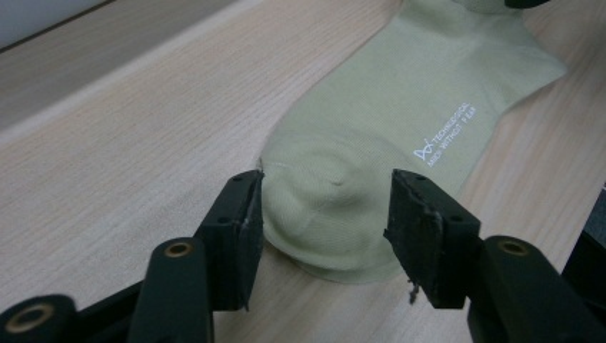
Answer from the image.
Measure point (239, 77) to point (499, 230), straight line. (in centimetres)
14.0 cm

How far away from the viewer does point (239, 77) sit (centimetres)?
14.6 cm

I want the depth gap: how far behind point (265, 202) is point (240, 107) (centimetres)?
3.6 cm

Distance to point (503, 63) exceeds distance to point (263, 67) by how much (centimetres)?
3.0 cm

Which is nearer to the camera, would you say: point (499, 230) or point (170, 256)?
point (170, 256)

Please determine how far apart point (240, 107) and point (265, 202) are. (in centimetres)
5.5 cm

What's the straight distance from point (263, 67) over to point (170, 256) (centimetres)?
11.3 cm

